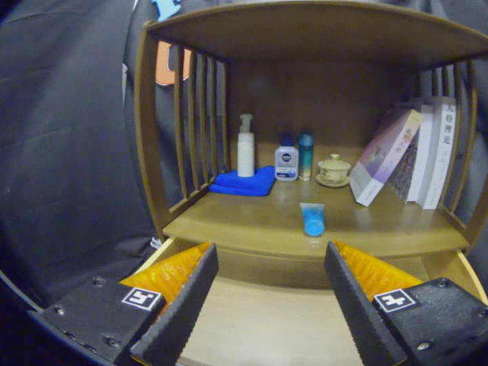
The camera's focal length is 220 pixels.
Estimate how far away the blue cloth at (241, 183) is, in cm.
53.1
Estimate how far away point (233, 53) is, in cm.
45.7
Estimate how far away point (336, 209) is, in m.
0.408
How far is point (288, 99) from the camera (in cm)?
55.7
